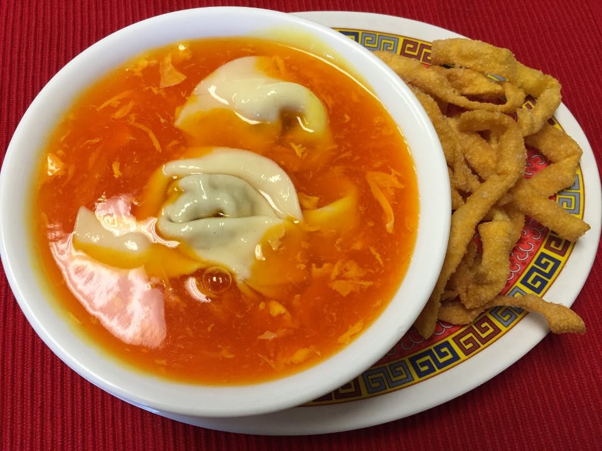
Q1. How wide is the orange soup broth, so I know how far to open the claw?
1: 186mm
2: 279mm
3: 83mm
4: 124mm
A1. 4

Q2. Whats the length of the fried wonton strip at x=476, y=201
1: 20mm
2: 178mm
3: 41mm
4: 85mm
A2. 4

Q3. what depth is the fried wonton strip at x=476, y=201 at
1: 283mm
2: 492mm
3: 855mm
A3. 1

